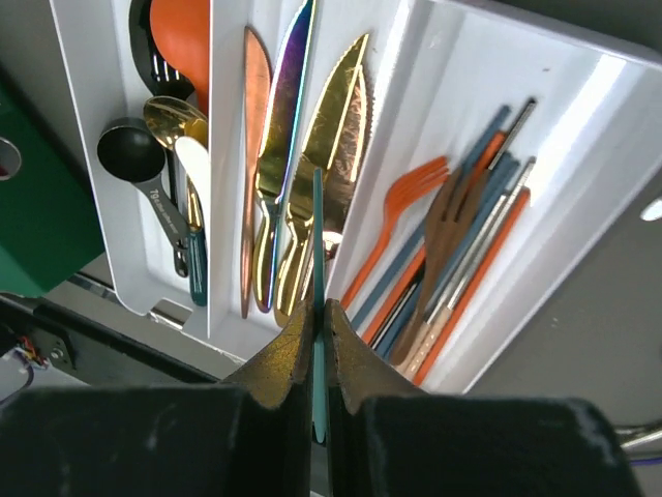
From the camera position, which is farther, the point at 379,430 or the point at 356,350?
the point at 356,350

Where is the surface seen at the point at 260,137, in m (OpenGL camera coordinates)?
(-0.040, 0.065, -0.228)

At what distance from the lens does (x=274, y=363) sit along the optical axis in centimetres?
8.7

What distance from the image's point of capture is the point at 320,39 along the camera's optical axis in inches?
7.39

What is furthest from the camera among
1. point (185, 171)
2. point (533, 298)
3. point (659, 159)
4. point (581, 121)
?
point (185, 171)

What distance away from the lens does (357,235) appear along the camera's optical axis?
0.247m

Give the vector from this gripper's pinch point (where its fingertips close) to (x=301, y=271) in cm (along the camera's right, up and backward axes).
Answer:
(-1.6, 0.7, -12.9)

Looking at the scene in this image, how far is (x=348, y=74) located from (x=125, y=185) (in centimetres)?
17.6

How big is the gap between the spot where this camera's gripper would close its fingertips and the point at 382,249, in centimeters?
9.9

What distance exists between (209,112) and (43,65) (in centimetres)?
13.1

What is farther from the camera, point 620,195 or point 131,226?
point 131,226

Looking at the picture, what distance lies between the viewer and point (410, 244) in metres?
0.238

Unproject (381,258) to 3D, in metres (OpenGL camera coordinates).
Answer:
(0.031, -0.004, -0.253)

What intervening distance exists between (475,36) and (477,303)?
0.151 meters

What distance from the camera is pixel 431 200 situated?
0.715 feet

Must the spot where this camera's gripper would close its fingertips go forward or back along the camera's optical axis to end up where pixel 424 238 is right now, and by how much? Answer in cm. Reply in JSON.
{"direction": "forward", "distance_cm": 6.9}

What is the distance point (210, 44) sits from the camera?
17.6 cm

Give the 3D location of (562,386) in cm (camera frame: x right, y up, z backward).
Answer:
(15.8, -9.2, -27.4)

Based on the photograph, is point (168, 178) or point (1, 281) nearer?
point (168, 178)

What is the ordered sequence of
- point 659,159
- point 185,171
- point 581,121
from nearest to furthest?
point 659,159 < point 581,121 < point 185,171

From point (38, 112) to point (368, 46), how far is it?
9.49 inches

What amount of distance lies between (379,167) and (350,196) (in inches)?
0.98

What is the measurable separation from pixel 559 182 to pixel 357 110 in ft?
0.337

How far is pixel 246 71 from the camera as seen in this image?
8.15 inches

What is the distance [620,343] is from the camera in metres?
0.238

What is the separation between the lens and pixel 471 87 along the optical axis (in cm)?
17.9

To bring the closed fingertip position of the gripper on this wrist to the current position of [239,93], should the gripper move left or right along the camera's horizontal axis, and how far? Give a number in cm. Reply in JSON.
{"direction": "left", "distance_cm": 4.5}
